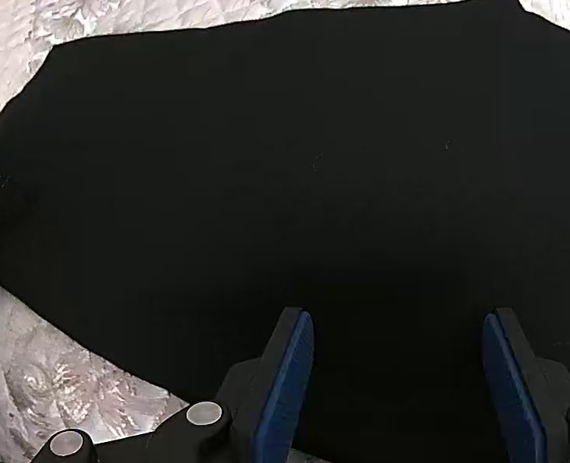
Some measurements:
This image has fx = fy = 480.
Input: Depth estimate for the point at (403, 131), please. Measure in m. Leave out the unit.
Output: 0.188
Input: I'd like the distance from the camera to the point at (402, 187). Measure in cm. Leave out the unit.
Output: 17.2
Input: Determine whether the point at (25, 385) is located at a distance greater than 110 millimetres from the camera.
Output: Yes
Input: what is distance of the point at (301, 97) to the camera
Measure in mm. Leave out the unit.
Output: 212
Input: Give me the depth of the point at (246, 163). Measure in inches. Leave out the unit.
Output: 7.8
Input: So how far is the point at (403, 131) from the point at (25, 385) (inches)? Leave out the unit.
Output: 7.5
